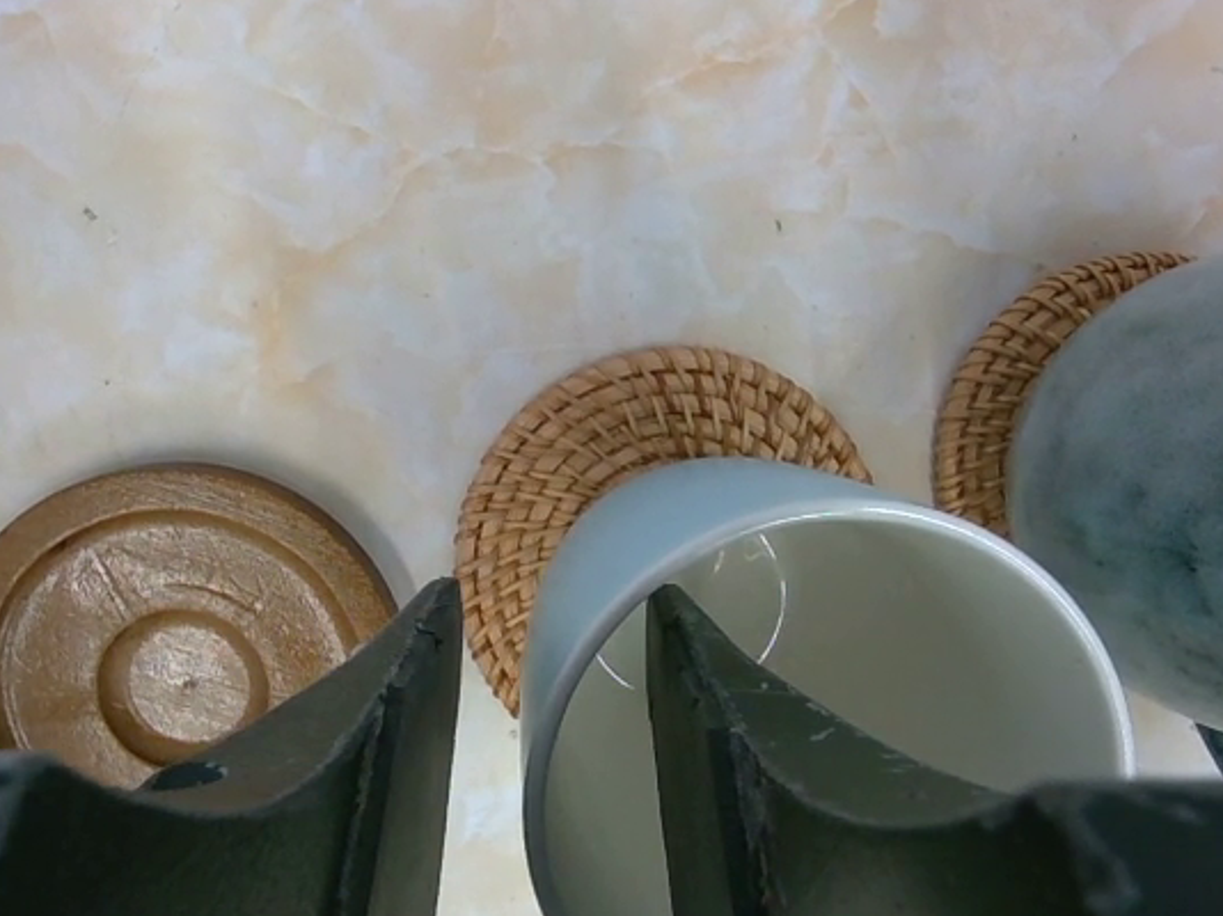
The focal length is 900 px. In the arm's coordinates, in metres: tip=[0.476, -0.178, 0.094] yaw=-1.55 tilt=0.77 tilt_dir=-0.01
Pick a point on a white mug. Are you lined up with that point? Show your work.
White mug: pixel (896, 612)
Where the gripper would land, going straight down: (555, 608)
Error right in the picture ≈ 0.065 m
Error up in the picture ≈ -0.005 m
Picture right, in the arm's axes = (cos(yaw), sin(yaw)) = (cos(-1.55), sin(-1.55)) = (0.021, -1.000)
Picture up, in the arm's axes = (-sin(yaw), cos(yaw)) = (1.000, 0.021)
Move = error right · picture right + error up · picture up = 0.065 · (0.021, -1.000) + (-0.005) · (1.000, 0.021) = (-0.004, -0.065) m
Goal = tip + move = (0.476, -0.178) + (-0.004, -0.065) = (0.472, -0.243) m
Distance to move = √((-0.004)² + (-0.065)²) = 0.065 m
Lined up (within 0.02 m)? 0.065 ≥ 0.02, so no
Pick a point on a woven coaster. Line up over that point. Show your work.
Woven coaster: pixel (642, 411)
Where the gripper would land, going straight down: (555, 608)
Error right in the picture ≈ 0.022 m
Error up in the picture ≈ 0.033 m
Picture right, in the arm's axes = (cos(yaw), sin(yaw)) = (cos(-1.55), sin(-1.55)) = (0.021, -1.000)
Picture up, in the arm's axes = (-sin(yaw), cos(yaw)) = (1.000, 0.021)
Move = error right · picture right + error up · picture up = 0.022 · (0.021, -1.000) + 0.033 · (1.000, 0.021) = (0.033, -0.021) m
Goal = tip + move = (0.476, -0.178) + (0.033, -0.021) = (0.509, -0.199) m
Distance to move = √(0.033² + (-0.021)²) = 0.039 m
Lined up before the move (within 0.02 m)? 0.039 ≥ 0.02, so no
